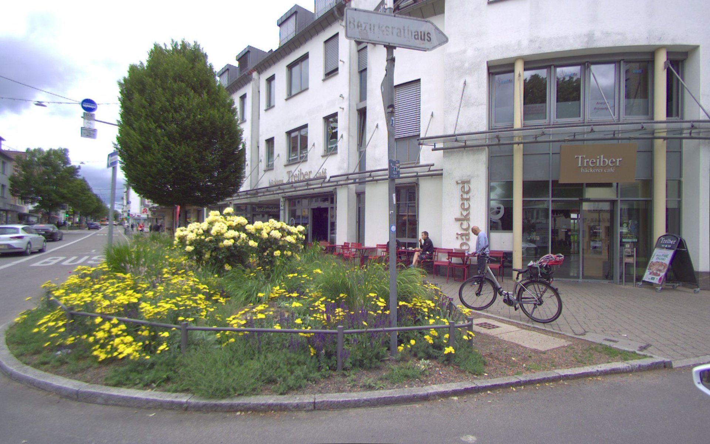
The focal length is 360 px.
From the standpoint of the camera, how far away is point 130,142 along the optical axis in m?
13.0

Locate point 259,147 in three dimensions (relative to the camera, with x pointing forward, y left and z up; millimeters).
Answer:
(20171, 5430, 4123)

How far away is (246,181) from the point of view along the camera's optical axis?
21.4 metres

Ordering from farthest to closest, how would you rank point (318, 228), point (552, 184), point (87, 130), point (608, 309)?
point (318, 228)
point (87, 130)
point (552, 184)
point (608, 309)

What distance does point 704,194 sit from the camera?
9.79 meters

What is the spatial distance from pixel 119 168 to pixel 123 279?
1004 cm

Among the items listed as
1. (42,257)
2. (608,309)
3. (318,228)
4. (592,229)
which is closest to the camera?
(608,309)

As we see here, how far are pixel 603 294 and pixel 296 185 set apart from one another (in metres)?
12.7

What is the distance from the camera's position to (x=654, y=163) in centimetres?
989

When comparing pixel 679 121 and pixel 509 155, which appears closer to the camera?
pixel 679 121

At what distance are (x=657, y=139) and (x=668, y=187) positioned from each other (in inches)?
60.5

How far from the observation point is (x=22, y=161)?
142 ft

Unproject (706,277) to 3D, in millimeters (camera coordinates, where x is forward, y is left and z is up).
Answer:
(9736, -9327, -1361)

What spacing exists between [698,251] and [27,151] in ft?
198

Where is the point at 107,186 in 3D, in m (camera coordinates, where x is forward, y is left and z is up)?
(7.29, 5.01, 0.73)

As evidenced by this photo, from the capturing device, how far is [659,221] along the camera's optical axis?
9869mm

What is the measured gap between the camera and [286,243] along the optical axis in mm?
7370

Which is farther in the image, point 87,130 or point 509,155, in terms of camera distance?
point 87,130

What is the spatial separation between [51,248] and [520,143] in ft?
78.1

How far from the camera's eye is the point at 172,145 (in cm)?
1312

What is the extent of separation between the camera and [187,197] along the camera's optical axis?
14.7 meters

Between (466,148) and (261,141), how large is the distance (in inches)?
499

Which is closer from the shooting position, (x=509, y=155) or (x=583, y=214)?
(x=509, y=155)
